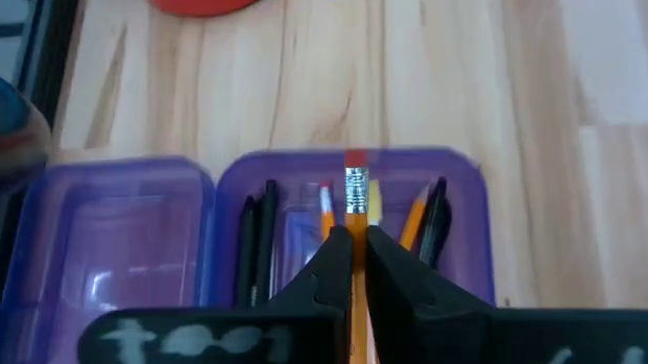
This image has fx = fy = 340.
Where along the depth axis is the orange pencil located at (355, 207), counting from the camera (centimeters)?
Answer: 10.0 cm
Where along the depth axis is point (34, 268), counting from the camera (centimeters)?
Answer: 22.2 cm
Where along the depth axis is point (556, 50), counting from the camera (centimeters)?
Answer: 20.6 cm
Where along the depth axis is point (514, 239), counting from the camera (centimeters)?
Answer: 18.5 cm
